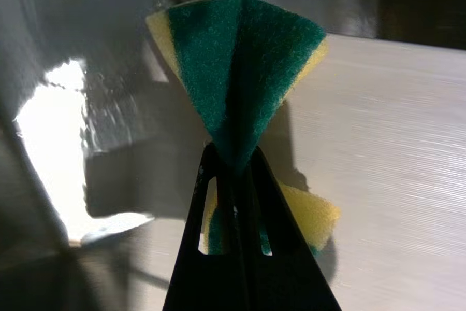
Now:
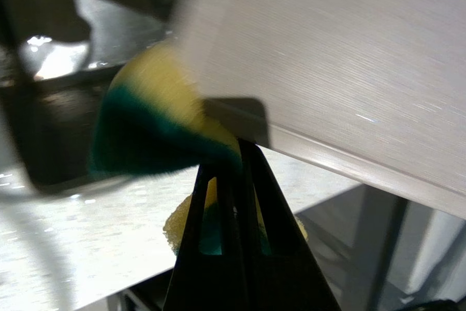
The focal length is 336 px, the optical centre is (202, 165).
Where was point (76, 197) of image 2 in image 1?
out of view
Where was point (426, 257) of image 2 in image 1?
out of view
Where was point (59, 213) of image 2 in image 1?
out of view
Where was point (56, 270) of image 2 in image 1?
out of view
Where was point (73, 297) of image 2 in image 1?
out of view
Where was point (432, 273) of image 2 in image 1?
out of view
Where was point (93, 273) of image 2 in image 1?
out of view
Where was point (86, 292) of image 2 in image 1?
out of view
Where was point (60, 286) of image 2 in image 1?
out of view
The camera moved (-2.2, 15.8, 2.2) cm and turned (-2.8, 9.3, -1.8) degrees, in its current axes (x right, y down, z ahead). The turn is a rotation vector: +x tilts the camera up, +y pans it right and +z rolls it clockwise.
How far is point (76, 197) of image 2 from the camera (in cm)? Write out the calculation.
In image 1: out of view, so can't triangulate
Depth ≈ 21.8 cm
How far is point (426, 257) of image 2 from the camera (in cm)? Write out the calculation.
In image 1: out of view, so can't triangulate
Depth ≈ 53.0 cm
